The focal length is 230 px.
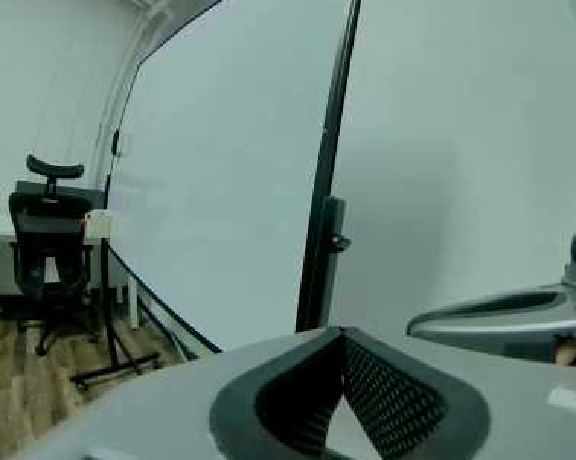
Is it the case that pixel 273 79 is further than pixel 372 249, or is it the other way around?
pixel 372 249

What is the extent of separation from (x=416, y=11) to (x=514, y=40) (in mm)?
413

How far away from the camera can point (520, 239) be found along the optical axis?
0.433m

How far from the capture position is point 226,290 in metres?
0.499

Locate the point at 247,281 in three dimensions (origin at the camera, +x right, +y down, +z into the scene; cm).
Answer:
(-8.0, 10.0, 45.6)

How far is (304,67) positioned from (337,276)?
64.7 cm

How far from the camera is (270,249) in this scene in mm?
418

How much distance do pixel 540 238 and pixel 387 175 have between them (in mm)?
508

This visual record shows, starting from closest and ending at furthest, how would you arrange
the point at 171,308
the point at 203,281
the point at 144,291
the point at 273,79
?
1. the point at 273,79
2. the point at 203,281
3. the point at 171,308
4. the point at 144,291

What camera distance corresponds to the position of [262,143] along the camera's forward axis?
0.435m

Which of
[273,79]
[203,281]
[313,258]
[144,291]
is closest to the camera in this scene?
[313,258]

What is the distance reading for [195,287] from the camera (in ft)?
1.877

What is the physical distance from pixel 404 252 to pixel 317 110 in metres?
0.508

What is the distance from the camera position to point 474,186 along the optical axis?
0.517 meters

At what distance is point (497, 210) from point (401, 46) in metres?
0.708

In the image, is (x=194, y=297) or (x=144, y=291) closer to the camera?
(x=194, y=297)

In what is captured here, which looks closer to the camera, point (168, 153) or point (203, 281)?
point (203, 281)

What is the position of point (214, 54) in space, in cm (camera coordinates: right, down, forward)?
(-24.2, -50.9, 58.4)

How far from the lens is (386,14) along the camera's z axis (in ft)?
2.260

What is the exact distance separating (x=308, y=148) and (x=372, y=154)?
451 mm

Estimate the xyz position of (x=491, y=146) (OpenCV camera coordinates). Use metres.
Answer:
(0.585, -0.247, 0.481)

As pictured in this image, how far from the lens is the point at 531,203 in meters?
0.412

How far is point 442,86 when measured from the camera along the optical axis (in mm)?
566
